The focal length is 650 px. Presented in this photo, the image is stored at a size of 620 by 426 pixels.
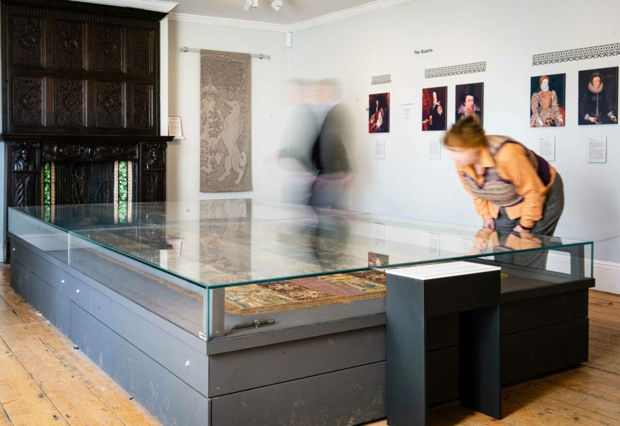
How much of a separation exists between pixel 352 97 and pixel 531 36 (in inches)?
95.9

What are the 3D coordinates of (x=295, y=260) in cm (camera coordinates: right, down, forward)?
(-5, 17, 231)

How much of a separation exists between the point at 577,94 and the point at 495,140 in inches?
78.4

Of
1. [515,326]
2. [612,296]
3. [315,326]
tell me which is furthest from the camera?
[612,296]

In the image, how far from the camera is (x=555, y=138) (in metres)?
5.21

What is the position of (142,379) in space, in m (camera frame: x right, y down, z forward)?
(-0.64, 0.64, 2.49)

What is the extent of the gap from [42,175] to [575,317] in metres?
5.28

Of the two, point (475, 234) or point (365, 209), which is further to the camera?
point (365, 209)

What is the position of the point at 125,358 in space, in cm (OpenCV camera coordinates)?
(-76, 60, 265)

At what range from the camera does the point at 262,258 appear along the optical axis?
2.35 meters

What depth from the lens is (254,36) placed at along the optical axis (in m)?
8.08

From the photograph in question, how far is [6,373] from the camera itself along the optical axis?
9.83 feet

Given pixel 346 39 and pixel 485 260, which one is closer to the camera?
pixel 485 260

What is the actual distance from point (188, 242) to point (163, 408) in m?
0.72

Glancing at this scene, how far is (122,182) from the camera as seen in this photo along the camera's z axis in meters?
6.91

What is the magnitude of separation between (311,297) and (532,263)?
103 cm

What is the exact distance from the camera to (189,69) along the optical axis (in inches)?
301

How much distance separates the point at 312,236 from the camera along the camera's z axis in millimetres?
3016

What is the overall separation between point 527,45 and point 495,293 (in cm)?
363

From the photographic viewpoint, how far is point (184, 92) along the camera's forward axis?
7.62 metres

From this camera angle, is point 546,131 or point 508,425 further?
point 546,131

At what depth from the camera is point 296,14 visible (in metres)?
7.58

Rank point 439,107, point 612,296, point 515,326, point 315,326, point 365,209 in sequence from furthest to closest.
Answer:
1. point 365,209
2. point 439,107
3. point 612,296
4. point 515,326
5. point 315,326
